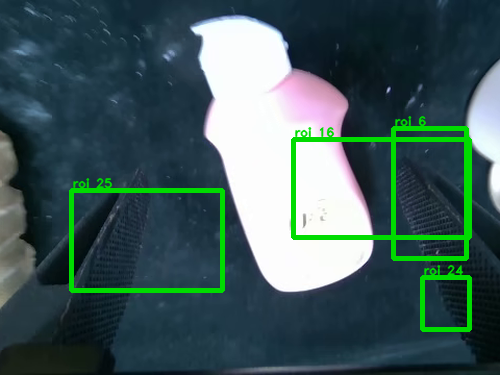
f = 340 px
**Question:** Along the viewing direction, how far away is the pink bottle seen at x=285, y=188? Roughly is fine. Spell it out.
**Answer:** five inches

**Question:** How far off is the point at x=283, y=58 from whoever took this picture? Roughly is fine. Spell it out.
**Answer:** four inches

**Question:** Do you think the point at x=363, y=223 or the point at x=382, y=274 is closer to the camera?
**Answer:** the point at x=363, y=223

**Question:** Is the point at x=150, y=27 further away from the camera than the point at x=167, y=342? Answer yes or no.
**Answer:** no

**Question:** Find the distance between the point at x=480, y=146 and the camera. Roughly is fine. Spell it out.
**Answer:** six inches

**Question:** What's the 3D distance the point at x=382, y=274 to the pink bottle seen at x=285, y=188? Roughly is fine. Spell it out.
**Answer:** four inches

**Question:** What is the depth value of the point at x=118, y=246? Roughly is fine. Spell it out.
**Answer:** four inches

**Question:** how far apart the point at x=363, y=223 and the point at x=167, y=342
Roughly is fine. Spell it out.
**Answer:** six inches

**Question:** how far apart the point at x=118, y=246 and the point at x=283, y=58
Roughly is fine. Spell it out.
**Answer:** three inches

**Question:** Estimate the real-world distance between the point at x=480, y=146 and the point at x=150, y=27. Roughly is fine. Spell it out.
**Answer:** six inches

